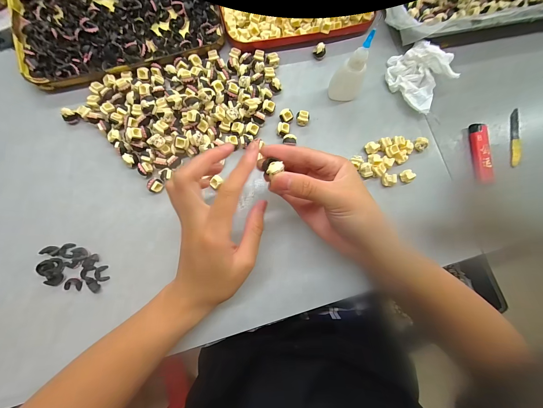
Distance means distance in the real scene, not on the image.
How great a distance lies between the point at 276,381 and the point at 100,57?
1.465ft

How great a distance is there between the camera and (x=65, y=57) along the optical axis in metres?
0.274

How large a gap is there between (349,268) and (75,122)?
0.358 m

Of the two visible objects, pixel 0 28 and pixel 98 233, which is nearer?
pixel 98 233

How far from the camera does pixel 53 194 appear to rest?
0.876 ft

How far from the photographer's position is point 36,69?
278 mm

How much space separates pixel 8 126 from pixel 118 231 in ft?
0.607

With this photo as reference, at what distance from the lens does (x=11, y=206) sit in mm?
262

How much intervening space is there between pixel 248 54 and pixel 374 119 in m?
0.180

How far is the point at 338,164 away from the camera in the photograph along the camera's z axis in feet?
0.713

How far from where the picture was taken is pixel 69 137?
0.920 feet

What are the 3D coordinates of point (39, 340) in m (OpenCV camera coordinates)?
(-0.238, 0.140, 0.242)

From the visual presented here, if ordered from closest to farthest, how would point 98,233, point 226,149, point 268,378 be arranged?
point 226,149
point 98,233
point 268,378

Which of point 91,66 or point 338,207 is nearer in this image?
point 338,207

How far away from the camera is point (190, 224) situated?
187 mm

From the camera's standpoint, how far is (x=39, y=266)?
0.809 feet

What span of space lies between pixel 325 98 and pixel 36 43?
358mm

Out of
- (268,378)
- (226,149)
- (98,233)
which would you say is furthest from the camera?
(268,378)

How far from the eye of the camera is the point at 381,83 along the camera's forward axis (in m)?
0.310

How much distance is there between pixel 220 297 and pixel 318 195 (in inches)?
4.87

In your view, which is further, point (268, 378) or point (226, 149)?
point (268, 378)

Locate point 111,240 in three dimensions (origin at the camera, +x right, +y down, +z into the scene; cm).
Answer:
(-17.9, 4.1, 26.3)

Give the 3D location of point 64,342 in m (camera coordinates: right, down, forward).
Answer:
(-0.214, 0.142, 0.243)
